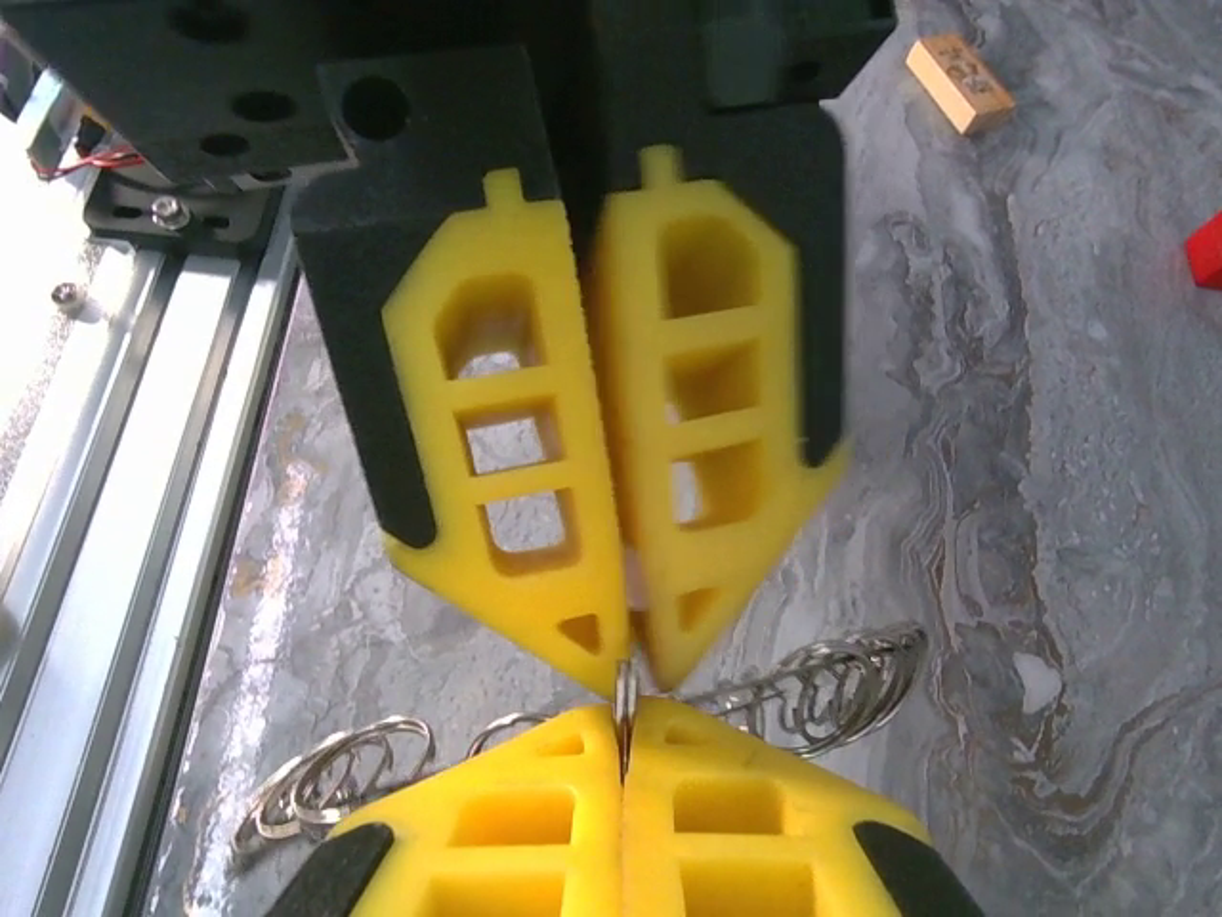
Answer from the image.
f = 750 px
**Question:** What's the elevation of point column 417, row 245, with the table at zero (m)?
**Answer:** 0.202 metres.

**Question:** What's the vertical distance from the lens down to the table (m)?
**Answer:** 0.261 metres.

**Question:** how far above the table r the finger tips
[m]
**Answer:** 0.162 metres.

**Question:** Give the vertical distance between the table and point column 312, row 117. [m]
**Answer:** 0.199 metres.

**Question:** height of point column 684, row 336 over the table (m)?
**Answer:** 0.195 metres.

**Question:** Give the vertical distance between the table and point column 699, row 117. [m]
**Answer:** 0.210 metres.

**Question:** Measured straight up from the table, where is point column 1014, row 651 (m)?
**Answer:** 0.000 metres.

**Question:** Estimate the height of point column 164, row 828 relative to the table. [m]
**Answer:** 0.000 metres.

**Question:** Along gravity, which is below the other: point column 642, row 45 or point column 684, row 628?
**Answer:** Point column 684, row 628.

